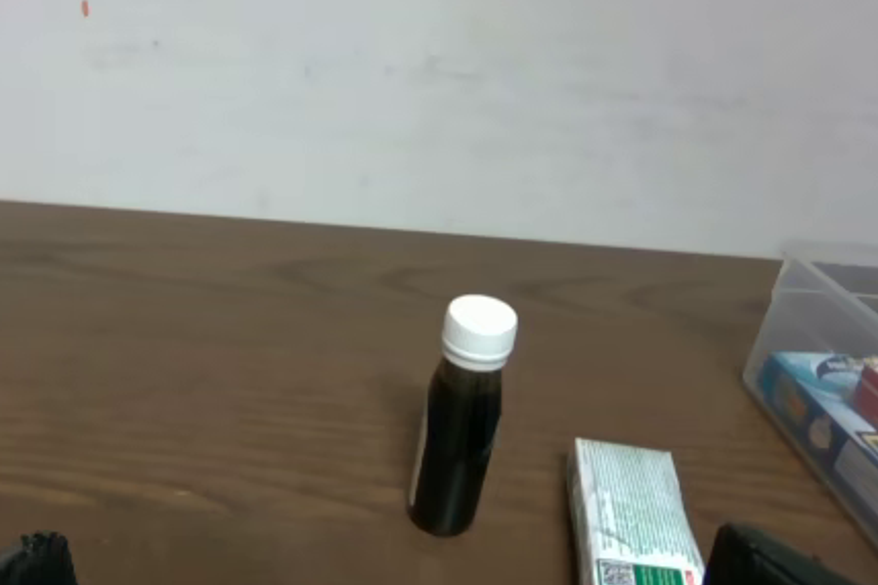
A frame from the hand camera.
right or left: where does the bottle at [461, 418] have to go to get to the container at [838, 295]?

right

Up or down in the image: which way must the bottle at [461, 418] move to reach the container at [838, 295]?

up

